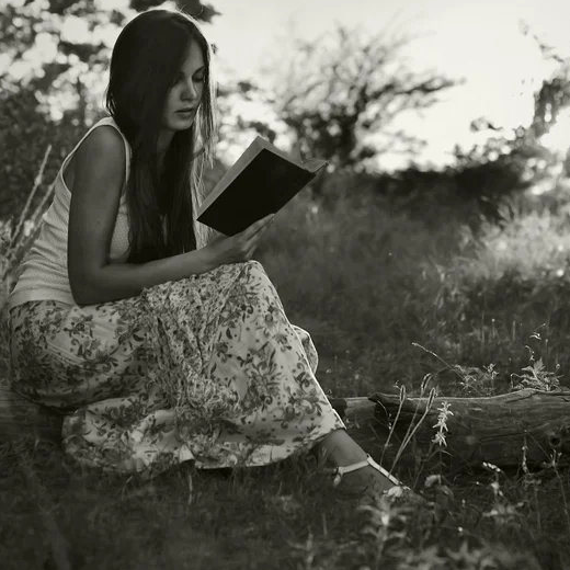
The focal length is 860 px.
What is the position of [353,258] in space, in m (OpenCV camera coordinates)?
(0.51, -0.20, 6.36)

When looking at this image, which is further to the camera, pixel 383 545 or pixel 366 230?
pixel 366 230

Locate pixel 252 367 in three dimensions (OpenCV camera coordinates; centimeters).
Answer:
(-9, 23, 241)

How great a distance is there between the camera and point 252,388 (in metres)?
2.41

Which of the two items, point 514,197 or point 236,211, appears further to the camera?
point 514,197

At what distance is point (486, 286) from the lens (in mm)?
5267

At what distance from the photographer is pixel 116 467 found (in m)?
2.39

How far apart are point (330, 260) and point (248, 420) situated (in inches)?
147

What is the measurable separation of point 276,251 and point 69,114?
1.82 m

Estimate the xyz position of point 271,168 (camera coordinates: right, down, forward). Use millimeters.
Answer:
(-38, -322, 2373)

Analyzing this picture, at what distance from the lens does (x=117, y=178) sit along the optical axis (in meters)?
2.56

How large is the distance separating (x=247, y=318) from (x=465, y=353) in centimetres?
200

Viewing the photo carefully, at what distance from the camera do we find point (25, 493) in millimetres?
2121

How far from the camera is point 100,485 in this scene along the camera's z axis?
225 cm

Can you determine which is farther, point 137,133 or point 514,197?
point 514,197

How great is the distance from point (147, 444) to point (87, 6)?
5020 mm

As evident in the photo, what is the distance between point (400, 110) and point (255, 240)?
9.95 metres

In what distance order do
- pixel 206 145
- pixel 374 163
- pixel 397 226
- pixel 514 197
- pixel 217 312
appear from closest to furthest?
pixel 217 312 < pixel 206 145 < pixel 397 226 < pixel 514 197 < pixel 374 163

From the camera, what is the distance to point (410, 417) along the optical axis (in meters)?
2.68

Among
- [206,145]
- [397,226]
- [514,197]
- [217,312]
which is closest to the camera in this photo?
[217,312]

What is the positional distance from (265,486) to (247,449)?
11cm

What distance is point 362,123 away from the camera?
11.8 m

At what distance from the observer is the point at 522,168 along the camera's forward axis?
10137 mm
